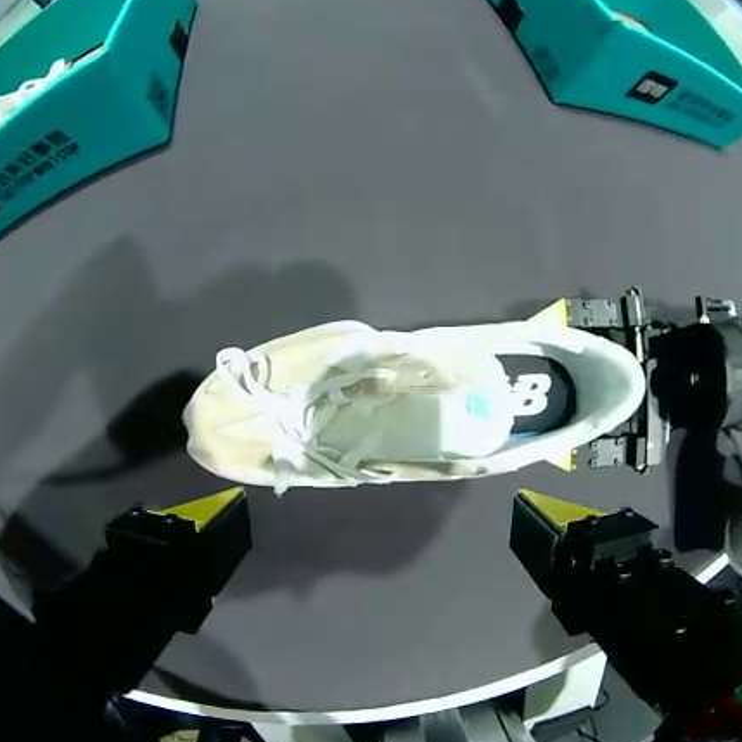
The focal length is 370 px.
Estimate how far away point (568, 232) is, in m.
0.29
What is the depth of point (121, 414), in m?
0.25
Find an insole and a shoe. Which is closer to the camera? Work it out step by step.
Insole: at (542, 388), depth: about 23.9 cm
Shoe: at (334, 405), depth: about 18.8 cm
Comparison: 18.8 < 23.9
Closer to the camera: shoe
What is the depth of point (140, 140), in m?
0.23
